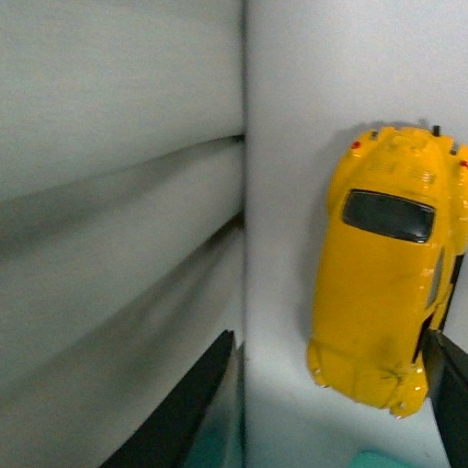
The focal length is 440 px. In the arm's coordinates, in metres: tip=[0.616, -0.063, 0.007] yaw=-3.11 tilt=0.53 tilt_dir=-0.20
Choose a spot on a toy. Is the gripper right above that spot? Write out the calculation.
Toy: pixel (404, 191)
Spot straight below the gripper: (366, 278)
Offset right in the picture: about 0.006 m
Offset up in the picture: about 0.026 m
Picture right, in the arm's axes = (cos(yaw), sin(yaw)) = (cos(-3.11), sin(-3.11)) = (-1.000, -0.032)
Picture up, in the arm's axes = (-sin(yaw), cos(yaw)) = (0.032, -1.000)
Move = offset right * picture right + offset up * picture up = 0.006 * (-1.000, -0.032) + 0.026 * (0.032, -1.000) = (-0.005, -0.026) m
Goal = tip + move = (0.616, -0.063) + (-0.005, -0.026) = (0.611, -0.089) m
Length of the move = sqrt((-0.005)^2 + (-0.026)^2) = 0.026 m
Lined up (within 0.02 m)? 0.026 >= 0.02, so no
